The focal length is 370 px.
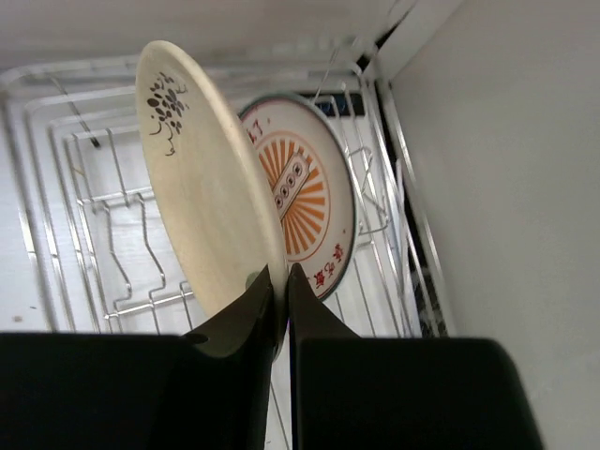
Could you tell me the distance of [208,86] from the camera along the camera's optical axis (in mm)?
130

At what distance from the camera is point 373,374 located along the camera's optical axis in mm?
32

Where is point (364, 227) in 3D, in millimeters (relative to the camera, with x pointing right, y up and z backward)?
(76, 4, -437)

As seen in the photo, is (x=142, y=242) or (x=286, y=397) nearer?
(x=286, y=397)

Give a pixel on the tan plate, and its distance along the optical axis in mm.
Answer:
(202, 207), 209 mm

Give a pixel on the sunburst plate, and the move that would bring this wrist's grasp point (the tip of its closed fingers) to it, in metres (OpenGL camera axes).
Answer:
[314, 201], offset (0.018, 0.040, -0.143)

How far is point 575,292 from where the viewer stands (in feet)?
0.98

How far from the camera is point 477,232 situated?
392 millimetres

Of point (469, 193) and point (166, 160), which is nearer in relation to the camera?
point (166, 160)

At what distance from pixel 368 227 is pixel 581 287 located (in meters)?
0.21

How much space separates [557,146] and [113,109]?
0.41 meters

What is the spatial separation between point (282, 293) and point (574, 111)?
0.950 feet

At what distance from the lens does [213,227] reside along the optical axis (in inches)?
8.08

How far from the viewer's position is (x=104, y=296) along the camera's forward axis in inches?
14.00

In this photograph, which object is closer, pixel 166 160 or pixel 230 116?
pixel 230 116

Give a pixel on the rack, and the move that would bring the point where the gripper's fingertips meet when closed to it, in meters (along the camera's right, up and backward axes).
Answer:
(123,282), offset (-0.169, -0.035, -0.212)

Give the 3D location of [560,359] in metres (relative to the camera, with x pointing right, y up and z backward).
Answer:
(0.233, -0.115, -0.325)

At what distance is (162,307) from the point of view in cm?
36.8

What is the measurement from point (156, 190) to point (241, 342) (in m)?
0.18

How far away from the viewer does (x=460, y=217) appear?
1.350 feet
